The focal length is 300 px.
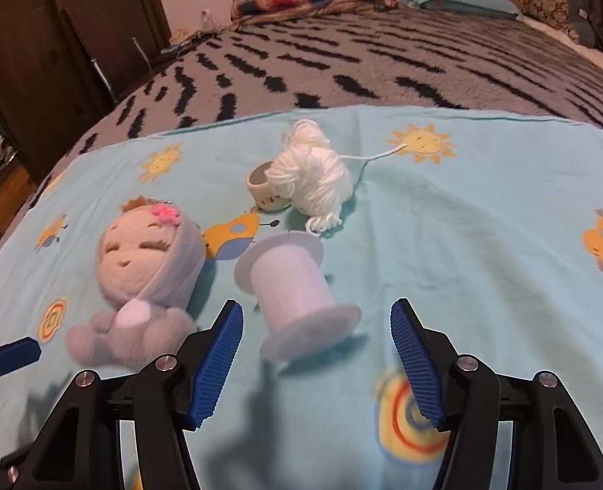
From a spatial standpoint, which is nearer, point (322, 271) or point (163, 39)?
point (322, 271)

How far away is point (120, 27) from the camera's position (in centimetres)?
101.7

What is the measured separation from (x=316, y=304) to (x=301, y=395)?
0.051 meters

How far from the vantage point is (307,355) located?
0.469ft

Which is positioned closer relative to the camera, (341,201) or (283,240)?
(283,240)

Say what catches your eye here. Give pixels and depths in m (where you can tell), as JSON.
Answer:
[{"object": "light blue sheet", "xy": [482, 253], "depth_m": 0.150}, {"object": "dark wardrobe", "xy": [51, 13]}, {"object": "white empty spool", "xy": [291, 289], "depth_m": 0.121}]

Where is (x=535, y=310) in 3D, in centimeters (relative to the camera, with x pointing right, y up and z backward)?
(12.4, -3.7, -11.9)

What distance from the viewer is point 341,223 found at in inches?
7.65

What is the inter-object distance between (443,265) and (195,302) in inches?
6.04

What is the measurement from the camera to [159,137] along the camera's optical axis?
0.369 meters

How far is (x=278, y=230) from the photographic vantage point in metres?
0.205

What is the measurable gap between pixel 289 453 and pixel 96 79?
153.2 centimetres

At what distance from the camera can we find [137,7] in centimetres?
111.5

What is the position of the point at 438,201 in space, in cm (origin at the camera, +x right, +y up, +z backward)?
(9.2, 2.9, -18.4)

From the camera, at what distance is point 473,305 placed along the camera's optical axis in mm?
135

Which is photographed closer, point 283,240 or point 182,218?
point 283,240

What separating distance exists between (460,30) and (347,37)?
33.3cm

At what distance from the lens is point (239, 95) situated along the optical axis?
0.420 metres
